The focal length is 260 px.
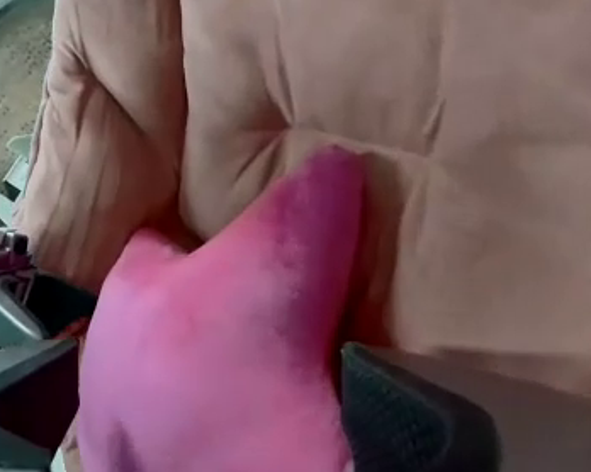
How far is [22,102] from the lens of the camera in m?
1.794

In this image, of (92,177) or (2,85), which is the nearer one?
(92,177)

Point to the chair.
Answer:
(474, 51)

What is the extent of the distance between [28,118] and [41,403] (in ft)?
13.216

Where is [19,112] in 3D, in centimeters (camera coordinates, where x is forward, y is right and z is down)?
(178.2, -332.9, -161.8)

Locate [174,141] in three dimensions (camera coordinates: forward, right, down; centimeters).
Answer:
(23.1, -11.9, -9.8)

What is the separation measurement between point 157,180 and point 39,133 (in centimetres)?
17.5

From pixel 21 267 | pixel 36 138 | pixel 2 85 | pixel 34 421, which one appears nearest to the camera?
pixel 34 421

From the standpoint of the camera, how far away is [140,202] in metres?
0.235

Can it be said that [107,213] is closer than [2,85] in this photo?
Yes

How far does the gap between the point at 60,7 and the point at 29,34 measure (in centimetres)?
426.9

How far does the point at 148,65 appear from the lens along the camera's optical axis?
18.1cm

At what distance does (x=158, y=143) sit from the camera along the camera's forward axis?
229mm

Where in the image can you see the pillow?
(221, 357)

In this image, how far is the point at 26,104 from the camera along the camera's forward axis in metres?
1.837

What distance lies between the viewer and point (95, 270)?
0.735ft

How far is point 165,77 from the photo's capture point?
192 millimetres

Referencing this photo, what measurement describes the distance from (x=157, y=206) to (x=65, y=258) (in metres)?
0.123

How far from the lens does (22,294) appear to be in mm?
145
